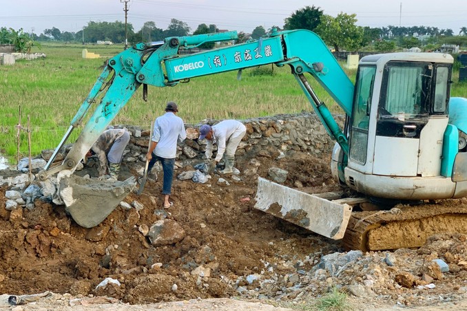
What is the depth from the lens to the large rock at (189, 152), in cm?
1103.1
